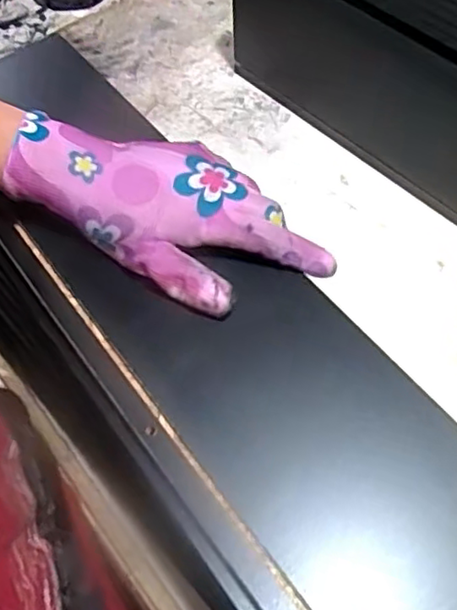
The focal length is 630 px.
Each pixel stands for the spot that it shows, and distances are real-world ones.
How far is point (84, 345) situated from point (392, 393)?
0.17 meters

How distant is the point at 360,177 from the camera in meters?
0.61

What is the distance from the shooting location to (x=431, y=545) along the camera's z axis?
32.0 cm

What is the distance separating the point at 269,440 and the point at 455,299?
10.89 inches

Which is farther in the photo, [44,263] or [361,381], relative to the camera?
[44,263]

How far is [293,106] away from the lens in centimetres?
64.9

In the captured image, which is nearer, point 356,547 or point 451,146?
point 356,547

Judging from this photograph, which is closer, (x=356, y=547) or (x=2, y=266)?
(x=356, y=547)

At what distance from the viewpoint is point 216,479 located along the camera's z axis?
32.6 centimetres

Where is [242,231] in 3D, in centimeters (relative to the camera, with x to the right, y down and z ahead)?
(0.8, -4.2, 36.4)

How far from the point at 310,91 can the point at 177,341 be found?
16.12 inches

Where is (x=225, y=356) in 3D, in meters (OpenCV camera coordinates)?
(-0.001, 0.028, 0.353)

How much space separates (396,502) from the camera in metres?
0.33

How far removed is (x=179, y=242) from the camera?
0.37 m

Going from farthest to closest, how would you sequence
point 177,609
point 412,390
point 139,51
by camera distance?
point 139,51 > point 177,609 > point 412,390

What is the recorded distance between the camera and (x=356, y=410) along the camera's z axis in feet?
1.11

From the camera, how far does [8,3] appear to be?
2.492 feet

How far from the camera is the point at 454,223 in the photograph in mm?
572

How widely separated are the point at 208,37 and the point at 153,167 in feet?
1.38

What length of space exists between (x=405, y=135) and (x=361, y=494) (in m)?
0.42

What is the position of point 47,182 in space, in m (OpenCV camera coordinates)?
(-0.105, -0.071, 0.361)

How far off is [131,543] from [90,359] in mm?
162

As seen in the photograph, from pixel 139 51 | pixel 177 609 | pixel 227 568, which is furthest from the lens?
pixel 139 51
